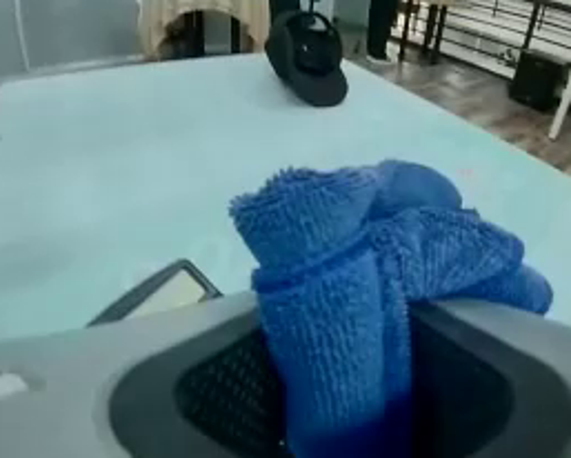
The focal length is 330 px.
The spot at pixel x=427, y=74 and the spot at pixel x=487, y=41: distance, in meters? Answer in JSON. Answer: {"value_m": 1.200}
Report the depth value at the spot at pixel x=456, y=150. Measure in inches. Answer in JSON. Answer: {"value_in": 18.4}
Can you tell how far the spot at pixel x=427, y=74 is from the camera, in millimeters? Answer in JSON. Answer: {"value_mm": 2845}
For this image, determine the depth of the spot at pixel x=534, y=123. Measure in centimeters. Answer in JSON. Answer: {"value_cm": 208.9}
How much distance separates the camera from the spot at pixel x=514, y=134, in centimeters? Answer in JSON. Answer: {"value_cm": 194.0}
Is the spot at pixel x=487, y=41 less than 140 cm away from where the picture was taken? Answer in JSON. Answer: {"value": false}
